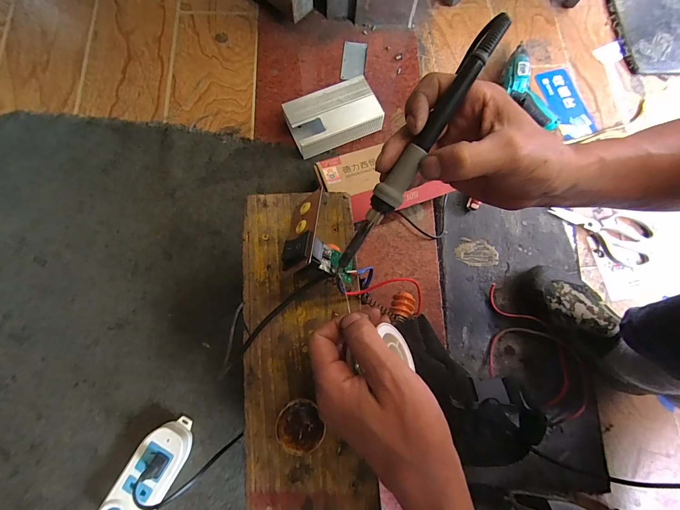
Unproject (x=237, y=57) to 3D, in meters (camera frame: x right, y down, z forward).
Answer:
(-0.186, -0.359, 0.576)

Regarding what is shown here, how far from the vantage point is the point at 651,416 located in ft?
1.759

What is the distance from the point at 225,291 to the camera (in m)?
0.479

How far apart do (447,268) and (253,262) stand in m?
0.380

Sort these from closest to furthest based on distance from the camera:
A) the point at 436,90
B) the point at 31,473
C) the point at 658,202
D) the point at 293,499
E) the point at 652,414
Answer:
the point at 436,90 < the point at 293,499 < the point at 658,202 < the point at 31,473 < the point at 652,414

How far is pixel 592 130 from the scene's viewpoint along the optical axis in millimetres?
650

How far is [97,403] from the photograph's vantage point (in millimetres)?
436

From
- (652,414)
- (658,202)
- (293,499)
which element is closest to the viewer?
(293,499)

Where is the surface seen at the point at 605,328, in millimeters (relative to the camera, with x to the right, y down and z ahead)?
(398, 111, 475)

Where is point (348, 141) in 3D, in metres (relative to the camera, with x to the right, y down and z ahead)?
(0.014, -0.193, 0.536)

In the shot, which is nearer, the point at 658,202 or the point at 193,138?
the point at 658,202

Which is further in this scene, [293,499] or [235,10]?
[235,10]

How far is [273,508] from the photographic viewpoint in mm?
254

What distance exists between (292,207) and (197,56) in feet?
1.510

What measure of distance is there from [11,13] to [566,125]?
108.7cm

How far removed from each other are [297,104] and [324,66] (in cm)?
12.8

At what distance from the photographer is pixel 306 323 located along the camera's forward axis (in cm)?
29.0

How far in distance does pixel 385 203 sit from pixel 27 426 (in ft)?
1.845

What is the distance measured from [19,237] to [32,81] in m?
0.286

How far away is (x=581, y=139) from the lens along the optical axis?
64.0 cm

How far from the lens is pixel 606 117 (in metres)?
0.657

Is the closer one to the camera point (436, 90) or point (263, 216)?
point (436, 90)

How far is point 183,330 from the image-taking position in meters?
0.463
